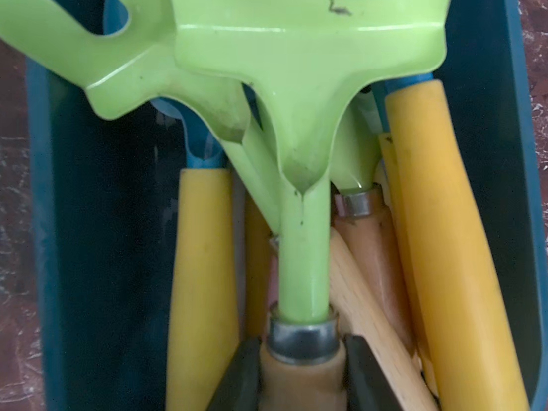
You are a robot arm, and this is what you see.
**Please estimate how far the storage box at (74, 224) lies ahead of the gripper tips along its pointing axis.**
Estimated 0.021 m.

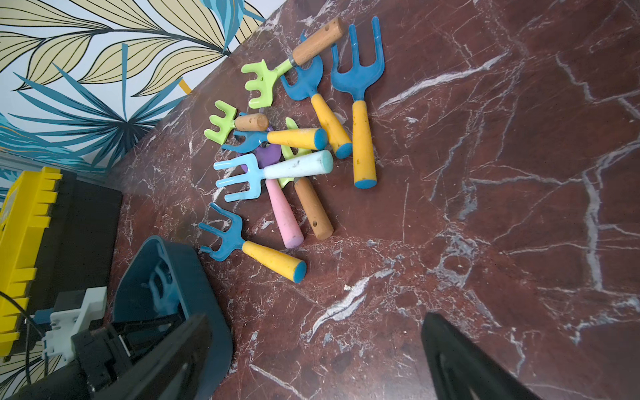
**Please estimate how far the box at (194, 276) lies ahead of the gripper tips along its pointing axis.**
Estimated 0.196 m.

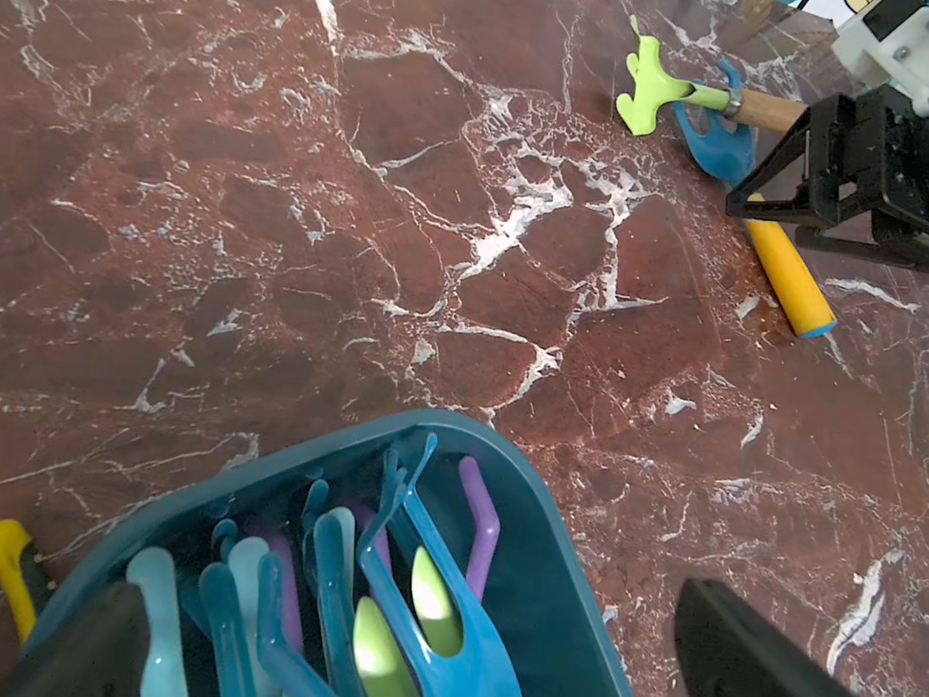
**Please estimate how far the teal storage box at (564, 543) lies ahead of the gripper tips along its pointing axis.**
Estimated 0.072 m.

